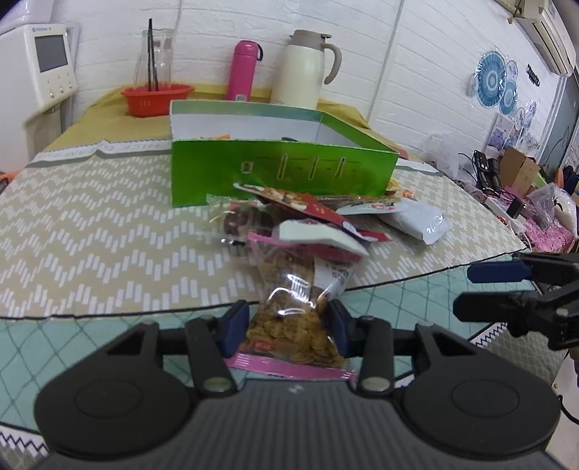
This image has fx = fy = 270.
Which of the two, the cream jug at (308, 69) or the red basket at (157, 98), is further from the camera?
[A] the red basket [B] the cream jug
B
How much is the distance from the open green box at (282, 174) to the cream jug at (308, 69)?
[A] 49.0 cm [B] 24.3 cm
A
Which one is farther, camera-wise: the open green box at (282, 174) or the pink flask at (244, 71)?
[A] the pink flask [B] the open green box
A
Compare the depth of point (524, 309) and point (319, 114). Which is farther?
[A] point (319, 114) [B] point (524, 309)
A
